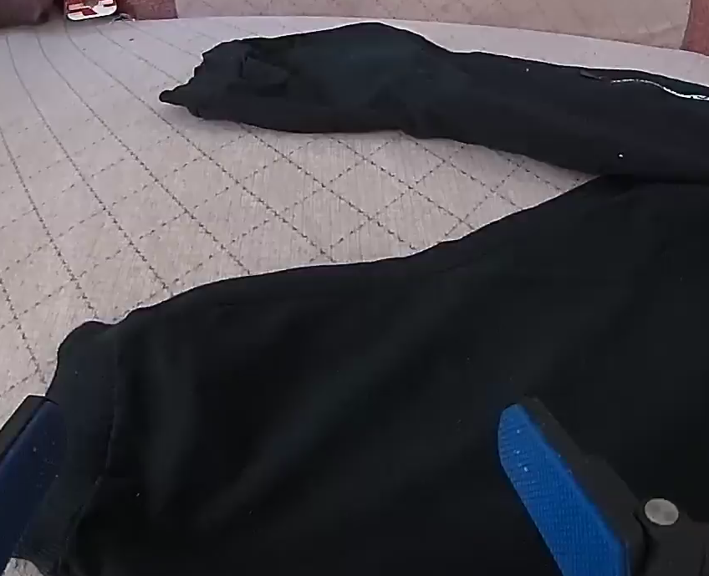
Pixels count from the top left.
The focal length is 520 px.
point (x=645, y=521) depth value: 7 centimetres.
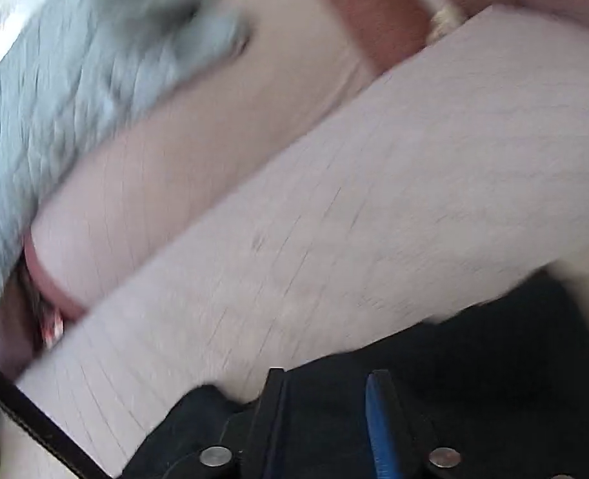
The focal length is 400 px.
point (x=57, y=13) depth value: 53 centimetres.
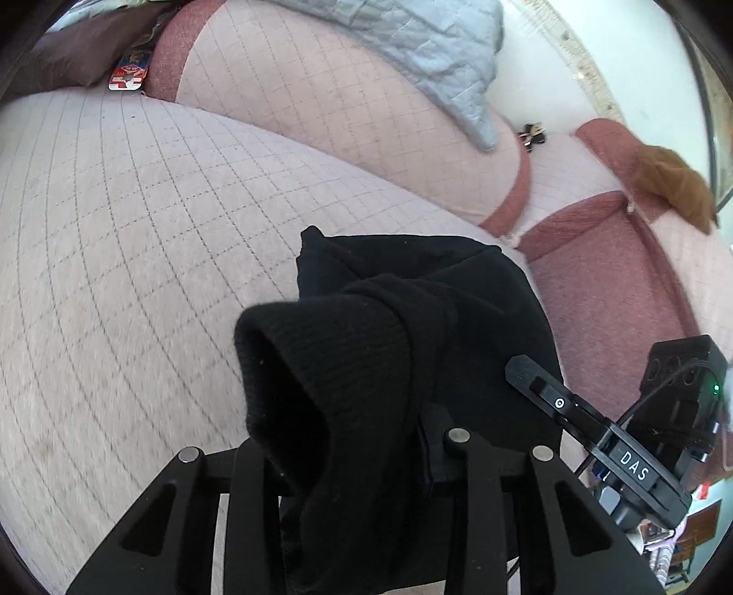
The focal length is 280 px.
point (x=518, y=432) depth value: 13 centimetres.
